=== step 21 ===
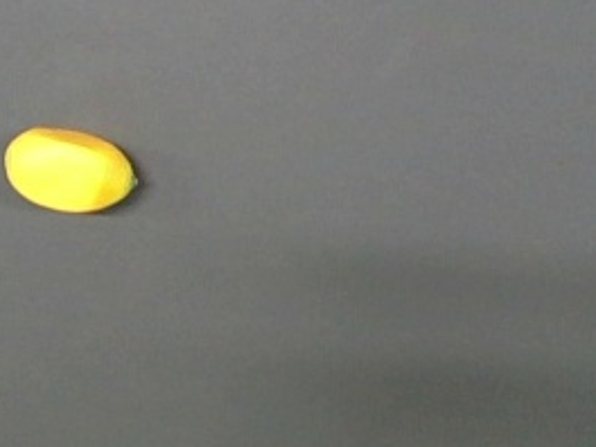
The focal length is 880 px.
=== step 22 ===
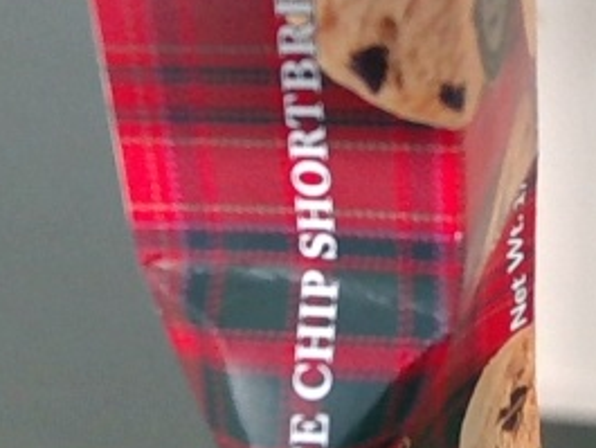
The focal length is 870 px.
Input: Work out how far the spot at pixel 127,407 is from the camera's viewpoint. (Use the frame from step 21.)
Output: approximately 63.7cm
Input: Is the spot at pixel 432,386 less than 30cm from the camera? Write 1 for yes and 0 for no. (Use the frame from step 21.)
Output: 0
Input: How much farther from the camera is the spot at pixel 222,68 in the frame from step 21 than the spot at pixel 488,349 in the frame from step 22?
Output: 42.5cm
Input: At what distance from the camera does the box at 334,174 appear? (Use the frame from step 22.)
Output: approximately 9.5cm
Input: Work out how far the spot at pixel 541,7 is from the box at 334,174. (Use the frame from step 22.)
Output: approximately 15.9cm
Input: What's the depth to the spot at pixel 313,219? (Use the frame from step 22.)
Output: approximately 9.9cm
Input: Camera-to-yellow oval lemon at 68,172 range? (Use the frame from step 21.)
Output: approximately 56.5cm
